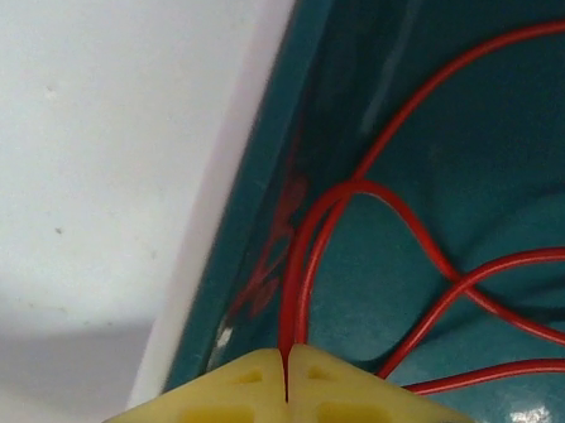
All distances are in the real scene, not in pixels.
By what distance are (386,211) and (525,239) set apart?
3.9 cm

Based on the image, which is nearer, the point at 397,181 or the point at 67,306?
the point at 397,181

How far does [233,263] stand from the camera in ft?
0.291

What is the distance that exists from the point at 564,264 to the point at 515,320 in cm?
2.0

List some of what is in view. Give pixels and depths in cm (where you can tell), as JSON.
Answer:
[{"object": "red cable", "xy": [368, 184]}, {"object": "teal tub", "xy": [526, 130], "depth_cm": 13.4}]

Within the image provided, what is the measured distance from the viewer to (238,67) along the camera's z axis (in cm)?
14.3

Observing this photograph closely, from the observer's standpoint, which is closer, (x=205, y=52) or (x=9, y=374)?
(x=205, y=52)

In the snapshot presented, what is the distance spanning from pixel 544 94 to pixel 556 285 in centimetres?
5.3

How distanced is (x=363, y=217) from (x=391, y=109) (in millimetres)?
32

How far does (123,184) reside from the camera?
0.157m

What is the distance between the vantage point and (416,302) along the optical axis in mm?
146

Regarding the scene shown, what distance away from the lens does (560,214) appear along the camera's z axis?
0.136 metres

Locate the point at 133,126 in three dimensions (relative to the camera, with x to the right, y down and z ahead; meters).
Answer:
(-0.047, -0.027, 0.153)

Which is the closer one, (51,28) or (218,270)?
(218,270)

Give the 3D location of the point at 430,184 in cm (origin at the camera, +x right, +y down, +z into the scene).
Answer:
(4.2, -0.8, 14.0)

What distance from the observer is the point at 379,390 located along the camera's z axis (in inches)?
2.96

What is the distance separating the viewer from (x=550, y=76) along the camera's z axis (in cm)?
13.1

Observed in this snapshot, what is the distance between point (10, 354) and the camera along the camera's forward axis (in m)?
0.172
